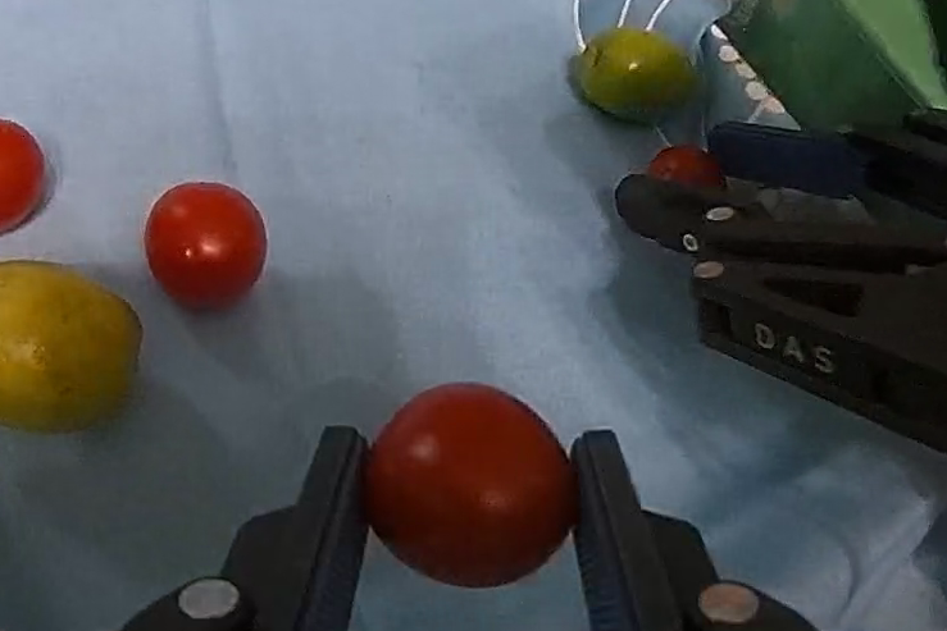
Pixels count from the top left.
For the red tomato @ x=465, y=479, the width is 2.9 centimeters.
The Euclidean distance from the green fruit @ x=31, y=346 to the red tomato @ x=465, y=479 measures 8.4 centimeters.
